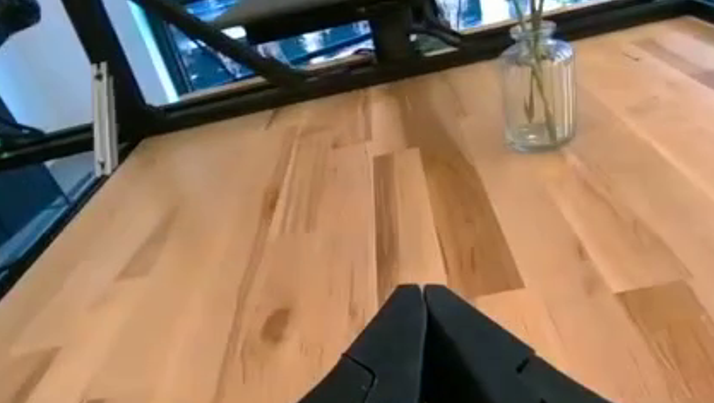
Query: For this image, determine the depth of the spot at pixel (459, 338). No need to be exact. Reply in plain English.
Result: The picture puts the spot at pixel (459, 338) at a depth of 80 mm.
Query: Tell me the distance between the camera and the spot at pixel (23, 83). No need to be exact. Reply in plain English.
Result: The camera depth at the spot at pixel (23, 83) is 3108 mm.
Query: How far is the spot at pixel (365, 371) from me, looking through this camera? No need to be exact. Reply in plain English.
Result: Seen from the camera, the spot at pixel (365, 371) lies at a depth of 70 mm.
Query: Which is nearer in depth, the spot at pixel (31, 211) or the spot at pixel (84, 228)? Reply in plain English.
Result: In the comparison between the spot at pixel (31, 211) and the spot at pixel (84, 228), the closer to the camera is the spot at pixel (84, 228).
